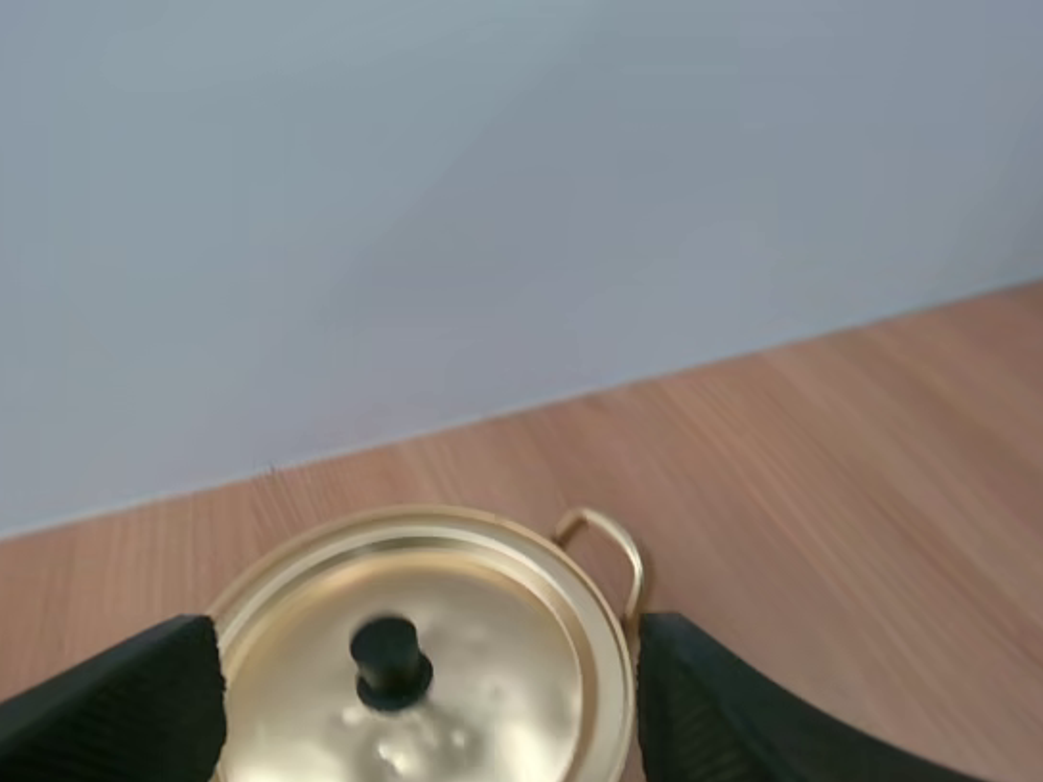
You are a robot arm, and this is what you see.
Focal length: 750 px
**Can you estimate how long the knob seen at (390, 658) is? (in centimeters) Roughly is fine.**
around 3 centimeters

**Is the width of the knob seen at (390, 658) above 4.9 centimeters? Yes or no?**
No

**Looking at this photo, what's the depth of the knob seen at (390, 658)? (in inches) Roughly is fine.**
Its depth is about 10 inches.

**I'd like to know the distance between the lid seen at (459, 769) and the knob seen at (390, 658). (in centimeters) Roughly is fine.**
My estimate is 4 centimeters.

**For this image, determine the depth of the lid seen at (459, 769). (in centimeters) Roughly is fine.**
Around 25 centimeters.

